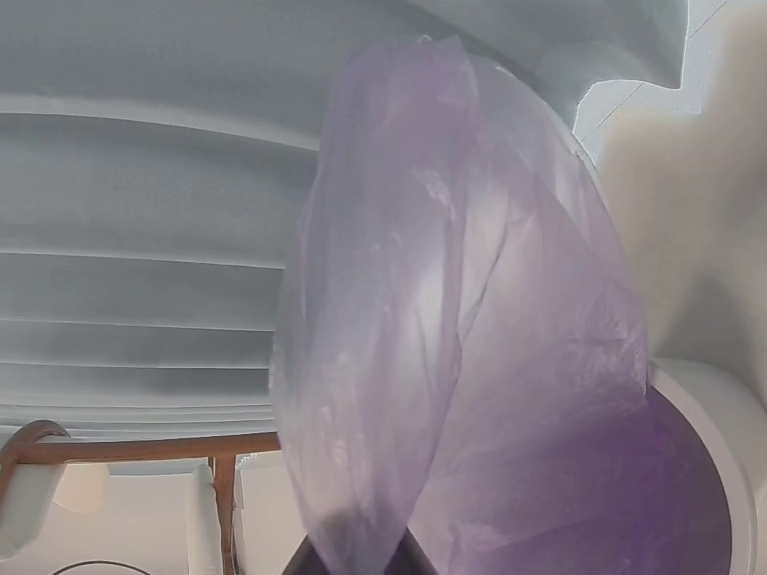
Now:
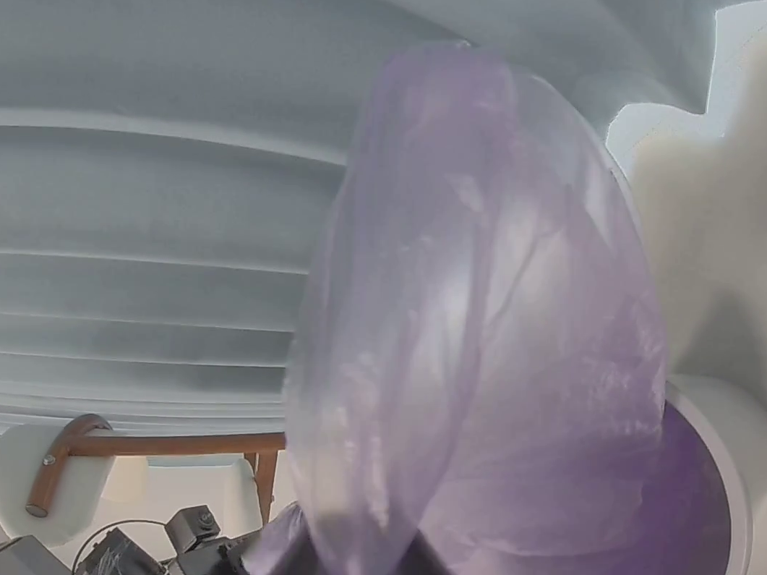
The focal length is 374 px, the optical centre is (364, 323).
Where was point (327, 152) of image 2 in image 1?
[272, 129]
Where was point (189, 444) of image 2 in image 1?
[141, 450]
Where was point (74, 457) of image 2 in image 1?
[22, 465]
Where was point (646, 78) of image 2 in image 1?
[618, 49]
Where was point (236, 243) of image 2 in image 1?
[183, 233]
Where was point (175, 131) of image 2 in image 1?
[107, 108]
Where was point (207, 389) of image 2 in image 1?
[170, 393]
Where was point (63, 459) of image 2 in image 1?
[10, 467]
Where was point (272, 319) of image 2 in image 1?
[229, 316]
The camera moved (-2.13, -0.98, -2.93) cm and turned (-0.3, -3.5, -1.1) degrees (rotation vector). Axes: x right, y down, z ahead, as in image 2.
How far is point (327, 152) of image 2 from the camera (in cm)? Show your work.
Match in image 1: (272, 129)
Lens distortion: too large to triangulate
Depth by eye ≈ 30.9 cm
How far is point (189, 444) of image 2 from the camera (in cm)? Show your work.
Match in image 1: (141, 450)
Lens distortion: too large to triangulate
Depth by eye ≈ 44.7 cm
